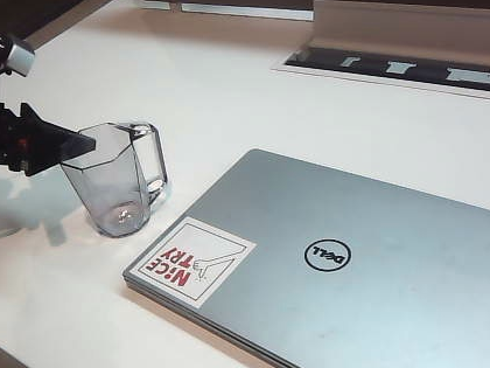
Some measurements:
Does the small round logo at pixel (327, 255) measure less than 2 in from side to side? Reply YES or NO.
YES
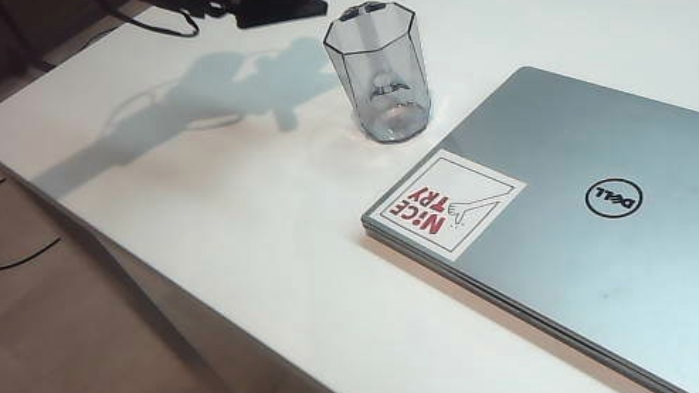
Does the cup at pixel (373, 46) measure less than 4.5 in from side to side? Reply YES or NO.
YES
